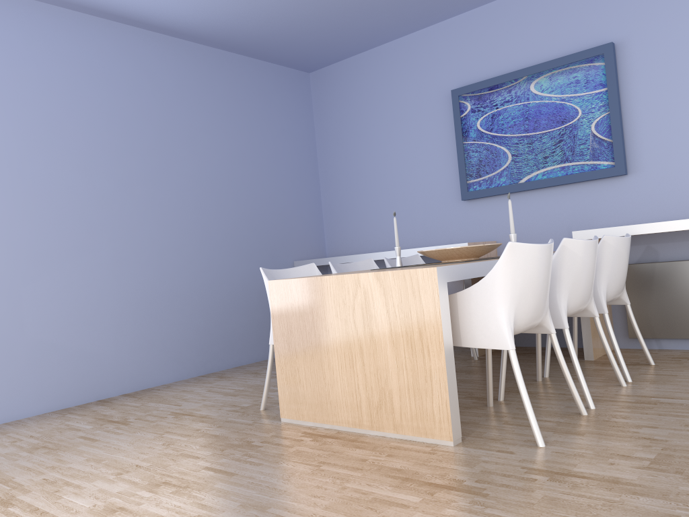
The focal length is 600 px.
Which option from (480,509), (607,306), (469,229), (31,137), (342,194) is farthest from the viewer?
(342,194)

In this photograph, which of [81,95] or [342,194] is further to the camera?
[342,194]

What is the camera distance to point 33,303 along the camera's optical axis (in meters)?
3.80

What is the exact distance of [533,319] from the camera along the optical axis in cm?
251

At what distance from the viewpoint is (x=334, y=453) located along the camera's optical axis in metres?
2.43

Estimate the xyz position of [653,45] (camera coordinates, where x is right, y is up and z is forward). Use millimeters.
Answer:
(2040, 1405, 3937)

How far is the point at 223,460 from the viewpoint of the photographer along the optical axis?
8.14 ft

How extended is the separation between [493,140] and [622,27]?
1.14m

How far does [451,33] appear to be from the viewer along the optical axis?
4.90 metres

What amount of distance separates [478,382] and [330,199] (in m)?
2.84

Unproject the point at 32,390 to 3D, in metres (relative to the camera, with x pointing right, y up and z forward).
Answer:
(-1.96, -0.83, 3.75)

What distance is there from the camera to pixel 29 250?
3.80 metres

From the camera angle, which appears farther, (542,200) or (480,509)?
(542,200)

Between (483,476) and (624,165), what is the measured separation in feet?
9.21

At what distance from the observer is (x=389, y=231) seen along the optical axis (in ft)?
17.8

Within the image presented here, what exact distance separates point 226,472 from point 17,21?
10.7 ft

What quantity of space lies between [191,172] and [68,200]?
1.04 metres

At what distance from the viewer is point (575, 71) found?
4205mm

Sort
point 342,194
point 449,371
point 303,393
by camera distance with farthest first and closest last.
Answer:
point 342,194 → point 303,393 → point 449,371

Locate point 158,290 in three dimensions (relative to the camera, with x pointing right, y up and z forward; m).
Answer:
(-1.40, -0.24, 4.48)

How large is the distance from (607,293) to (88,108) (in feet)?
11.8

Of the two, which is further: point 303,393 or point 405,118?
point 405,118

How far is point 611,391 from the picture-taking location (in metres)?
3.01
